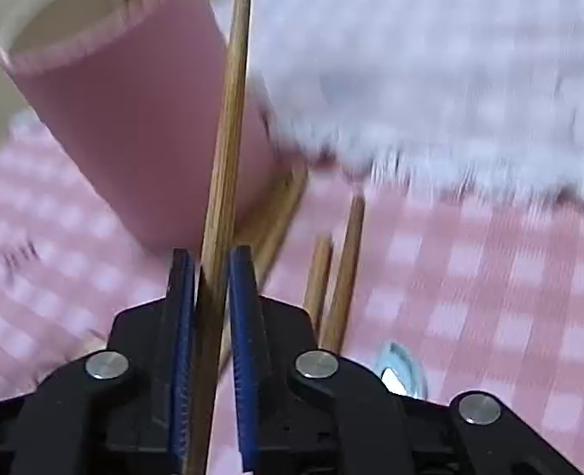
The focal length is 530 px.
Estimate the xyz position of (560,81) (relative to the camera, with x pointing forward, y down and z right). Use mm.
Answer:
(217, -66, 129)

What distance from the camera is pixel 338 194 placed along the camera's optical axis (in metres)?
0.226

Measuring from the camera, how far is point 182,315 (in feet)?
0.321

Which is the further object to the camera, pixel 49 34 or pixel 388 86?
pixel 388 86

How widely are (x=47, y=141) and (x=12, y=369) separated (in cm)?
16.5

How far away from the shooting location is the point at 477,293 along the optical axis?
0.182 m

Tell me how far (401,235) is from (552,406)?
0.090 metres

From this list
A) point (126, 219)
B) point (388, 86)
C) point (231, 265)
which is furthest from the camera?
point (388, 86)

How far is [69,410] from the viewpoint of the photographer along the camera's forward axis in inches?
2.79

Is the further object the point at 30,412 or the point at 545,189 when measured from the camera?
the point at 545,189

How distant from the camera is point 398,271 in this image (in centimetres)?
19.7

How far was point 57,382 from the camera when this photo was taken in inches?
3.02

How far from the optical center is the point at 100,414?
74mm

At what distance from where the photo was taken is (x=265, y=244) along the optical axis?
0.218m

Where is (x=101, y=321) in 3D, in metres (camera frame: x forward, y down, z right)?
(0.220, 0.039, -0.082)

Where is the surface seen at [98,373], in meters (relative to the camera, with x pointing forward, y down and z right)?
(0.079, 0.023, -0.030)

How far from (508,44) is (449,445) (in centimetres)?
22.5

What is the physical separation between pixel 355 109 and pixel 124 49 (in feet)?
0.407

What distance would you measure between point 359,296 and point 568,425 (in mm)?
91

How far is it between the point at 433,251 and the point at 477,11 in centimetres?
15.2

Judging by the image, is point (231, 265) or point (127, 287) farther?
point (127, 287)

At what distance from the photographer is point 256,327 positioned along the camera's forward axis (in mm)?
94

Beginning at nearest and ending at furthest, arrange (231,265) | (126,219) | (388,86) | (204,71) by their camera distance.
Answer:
1. (231,265)
2. (204,71)
3. (126,219)
4. (388,86)
